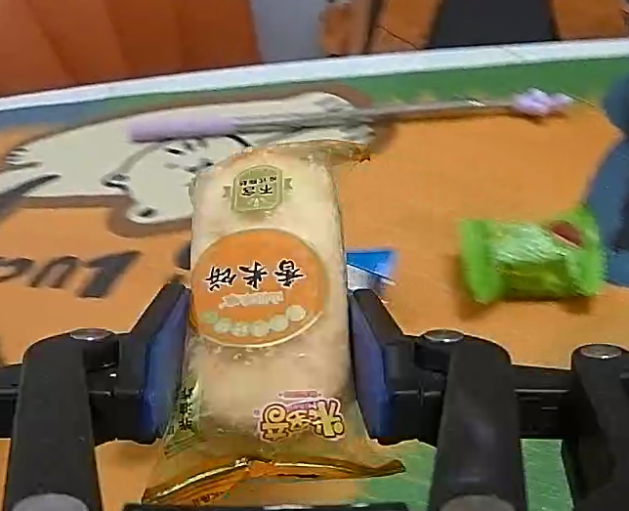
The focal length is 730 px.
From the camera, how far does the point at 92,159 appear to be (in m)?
0.533

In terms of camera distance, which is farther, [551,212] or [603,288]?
[551,212]

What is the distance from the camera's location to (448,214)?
1.222ft

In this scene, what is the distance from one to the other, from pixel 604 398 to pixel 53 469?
0.204ft

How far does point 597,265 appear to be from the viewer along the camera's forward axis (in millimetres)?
292

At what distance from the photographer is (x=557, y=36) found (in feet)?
2.172

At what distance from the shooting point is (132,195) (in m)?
0.470

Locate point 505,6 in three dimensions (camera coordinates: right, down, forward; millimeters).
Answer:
(197, -246, 693)

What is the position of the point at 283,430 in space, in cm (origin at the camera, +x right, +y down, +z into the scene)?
(-0.5, 2.9, 12.0)

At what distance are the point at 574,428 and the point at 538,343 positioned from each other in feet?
0.686

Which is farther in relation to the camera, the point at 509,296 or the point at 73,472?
the point at 509,296

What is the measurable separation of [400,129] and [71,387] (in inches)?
15.32

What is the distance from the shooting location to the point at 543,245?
0.297m

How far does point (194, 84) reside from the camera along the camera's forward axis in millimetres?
597

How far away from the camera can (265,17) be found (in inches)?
47.37

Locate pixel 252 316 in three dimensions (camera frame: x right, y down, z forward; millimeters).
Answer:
(-11, 11, 131)

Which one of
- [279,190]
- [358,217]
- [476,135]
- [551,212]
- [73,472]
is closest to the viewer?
[73,472]

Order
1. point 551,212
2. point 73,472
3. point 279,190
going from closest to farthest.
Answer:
point 73,472 → point 279,190 → point 551,212

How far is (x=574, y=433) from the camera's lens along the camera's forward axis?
88mm

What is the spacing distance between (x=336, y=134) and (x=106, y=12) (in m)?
0.805

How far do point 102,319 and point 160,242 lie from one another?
66 millimetres

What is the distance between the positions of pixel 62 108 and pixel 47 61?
54.6 centimetres

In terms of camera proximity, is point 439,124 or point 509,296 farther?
point 439,124
